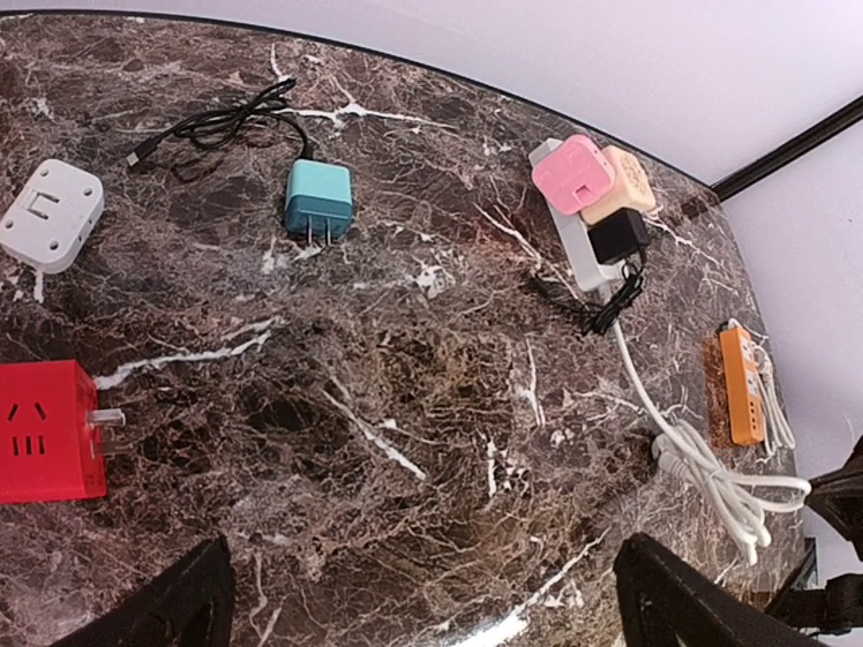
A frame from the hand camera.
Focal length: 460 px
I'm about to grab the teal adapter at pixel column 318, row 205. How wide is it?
Around 43 millimetres, I'd say.
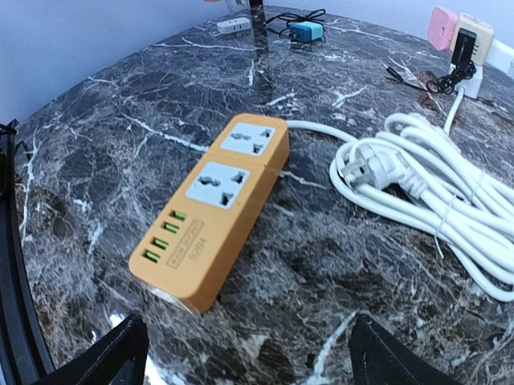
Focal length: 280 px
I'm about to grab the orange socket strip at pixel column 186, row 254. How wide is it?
Around 55 millimetres, I'd say.
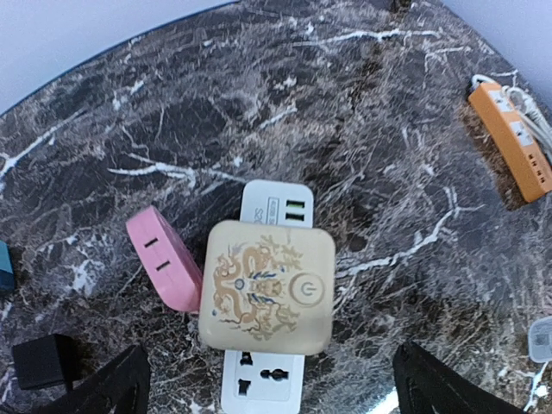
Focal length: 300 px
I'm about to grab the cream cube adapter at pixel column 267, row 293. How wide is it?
Around 55 millimetres, I'd say.
